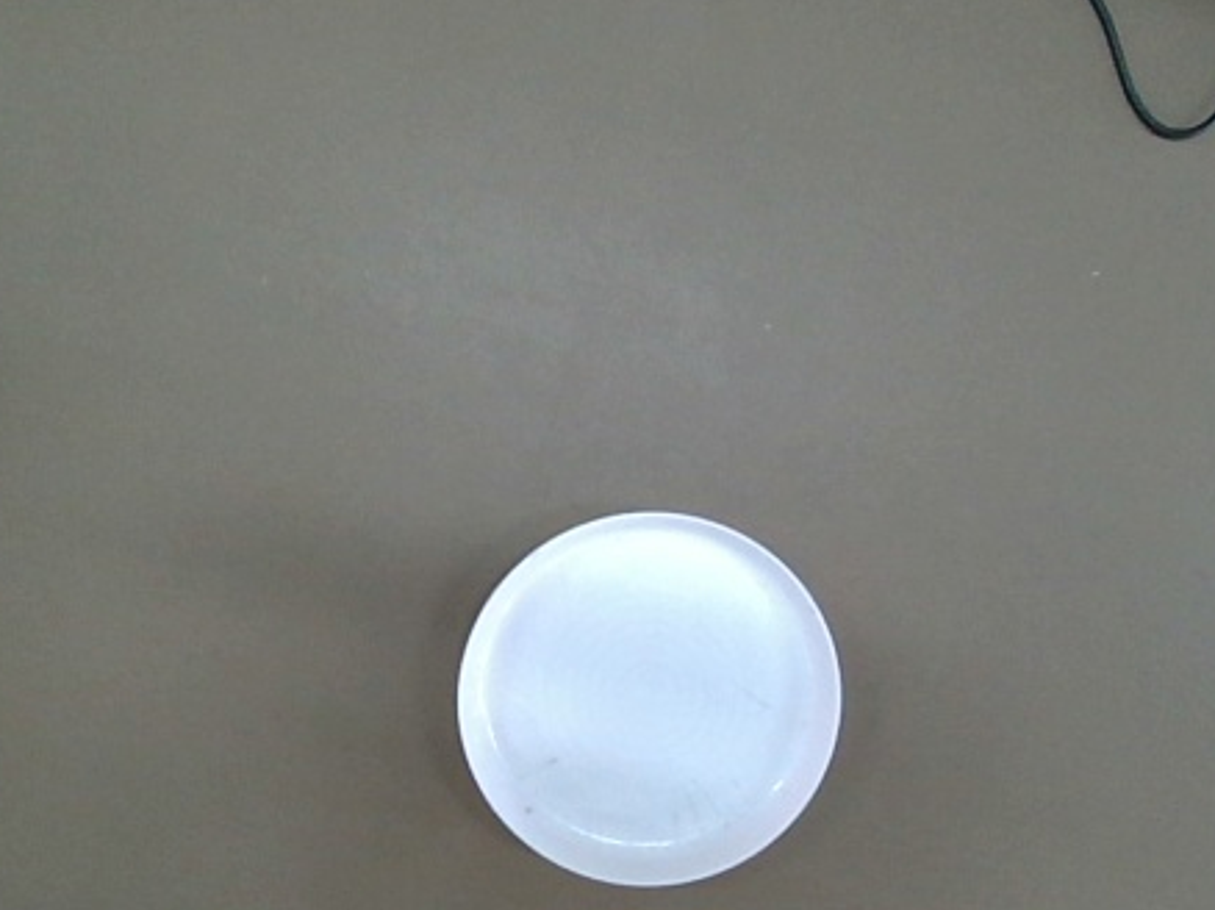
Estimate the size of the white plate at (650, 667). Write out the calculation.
True size ≈ 18.6 cm
Opposite edges: (459, 699), (839, 699)
Apparent size = 839 - 459 = 380 px
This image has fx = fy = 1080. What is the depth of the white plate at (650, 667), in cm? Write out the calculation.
Distance from the camera = focal length × true size / apparent size = 1080 × 18.6 / 380 = 52.9 cm
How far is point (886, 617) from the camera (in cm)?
53.4
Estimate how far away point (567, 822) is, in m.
0.54
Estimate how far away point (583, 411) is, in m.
0.52
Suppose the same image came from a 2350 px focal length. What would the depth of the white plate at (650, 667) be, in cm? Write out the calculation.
Distance from the camera = focal length × true size / apparent size = 2350 × 18.6 / 380 = 115.0 cm
